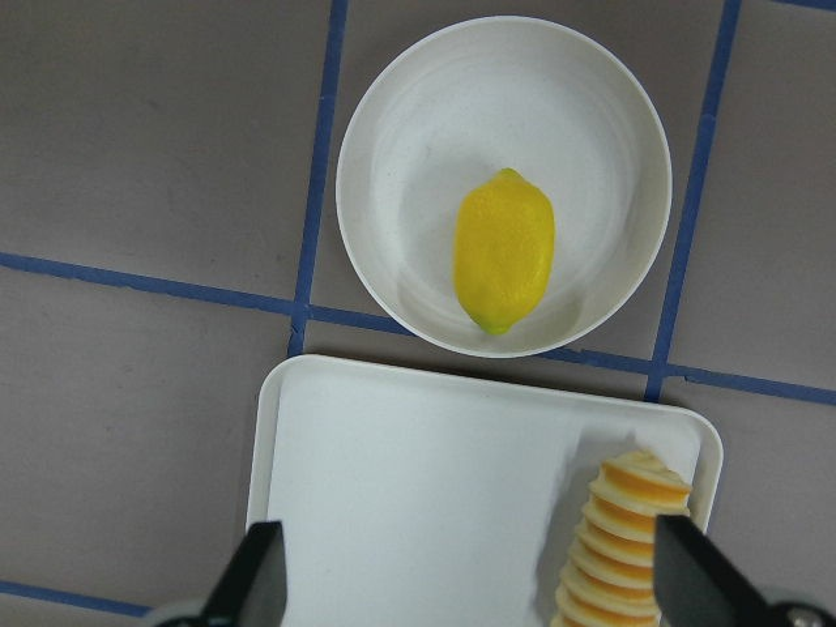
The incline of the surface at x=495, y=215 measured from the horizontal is 21 deg.
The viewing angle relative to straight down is 10 deg.
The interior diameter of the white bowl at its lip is 190 millimeters.
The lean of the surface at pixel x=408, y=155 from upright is 85 deg.
